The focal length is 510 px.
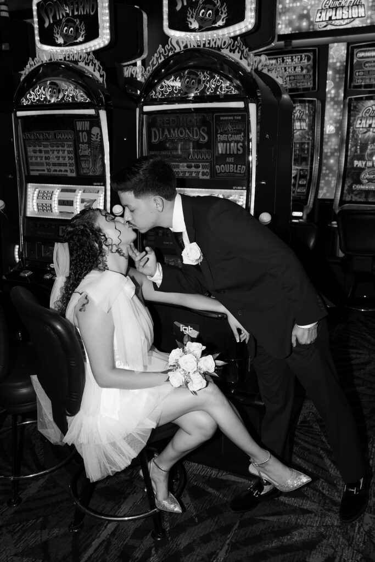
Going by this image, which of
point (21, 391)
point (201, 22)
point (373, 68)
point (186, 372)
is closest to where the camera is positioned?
point (186, 372)

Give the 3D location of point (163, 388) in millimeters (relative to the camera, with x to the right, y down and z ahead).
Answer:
(-105, 467, 2205)

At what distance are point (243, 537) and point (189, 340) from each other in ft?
3.03

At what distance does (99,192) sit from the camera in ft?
12.2

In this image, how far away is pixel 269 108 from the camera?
323 centimetres

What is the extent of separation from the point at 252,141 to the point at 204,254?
1.23 meters

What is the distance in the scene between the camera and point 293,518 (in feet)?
7.92

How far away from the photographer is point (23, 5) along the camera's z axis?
6773mm

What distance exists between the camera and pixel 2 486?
8.80 feet

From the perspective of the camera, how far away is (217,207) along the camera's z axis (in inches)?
84.7

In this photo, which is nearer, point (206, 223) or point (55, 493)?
point (206, 223)

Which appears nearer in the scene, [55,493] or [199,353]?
[199,353]

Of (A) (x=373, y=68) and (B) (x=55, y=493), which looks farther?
(A) (x=373, y=68)

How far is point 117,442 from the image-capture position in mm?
2107

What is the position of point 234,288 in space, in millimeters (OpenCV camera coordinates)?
(214, 36, 2301)

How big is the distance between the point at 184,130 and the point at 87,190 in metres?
0.88

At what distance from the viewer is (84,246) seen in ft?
7.17

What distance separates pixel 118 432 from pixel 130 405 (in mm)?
119

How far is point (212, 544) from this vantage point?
227 cm

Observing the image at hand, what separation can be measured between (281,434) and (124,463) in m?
0.84

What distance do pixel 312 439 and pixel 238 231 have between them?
1.60 meters

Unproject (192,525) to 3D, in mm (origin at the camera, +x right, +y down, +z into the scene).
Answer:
(26, 1151, 2385)

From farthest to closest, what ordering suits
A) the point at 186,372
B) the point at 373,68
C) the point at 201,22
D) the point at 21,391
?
the point at 373,68
the point at 201,22
the point at 21,391
the point at 186,372
